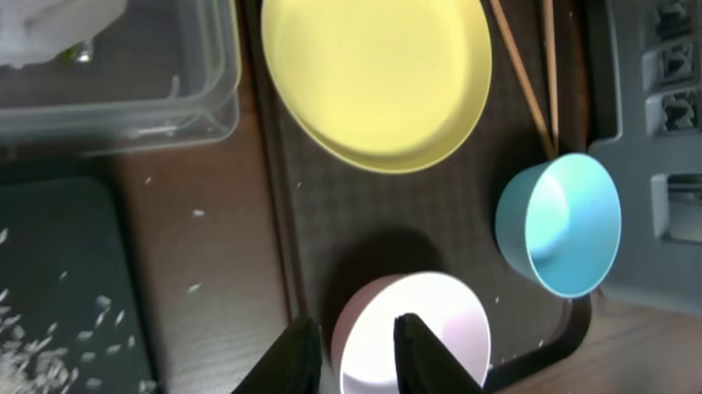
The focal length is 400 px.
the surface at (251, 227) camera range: 26.6 cm
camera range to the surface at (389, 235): 30.8 cm
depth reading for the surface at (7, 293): 21.0 cm
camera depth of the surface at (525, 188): 31.8 cm
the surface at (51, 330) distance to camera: 21.9 cm
